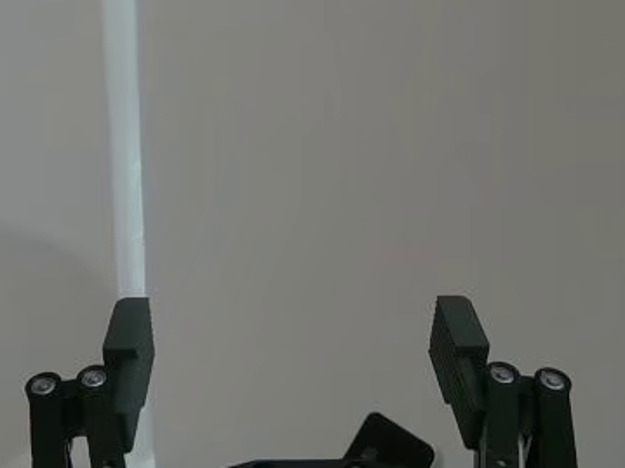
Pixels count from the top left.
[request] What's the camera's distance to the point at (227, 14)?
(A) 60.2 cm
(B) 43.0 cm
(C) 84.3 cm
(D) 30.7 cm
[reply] A
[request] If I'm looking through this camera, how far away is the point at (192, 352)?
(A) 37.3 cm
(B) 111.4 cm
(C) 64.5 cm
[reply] C
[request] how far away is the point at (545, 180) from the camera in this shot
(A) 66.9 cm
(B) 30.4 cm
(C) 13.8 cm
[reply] A
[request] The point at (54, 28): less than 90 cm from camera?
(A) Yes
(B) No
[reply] A
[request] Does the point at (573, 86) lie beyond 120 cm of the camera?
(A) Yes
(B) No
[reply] B
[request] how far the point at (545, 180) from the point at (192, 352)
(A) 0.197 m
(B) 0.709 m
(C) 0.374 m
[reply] C
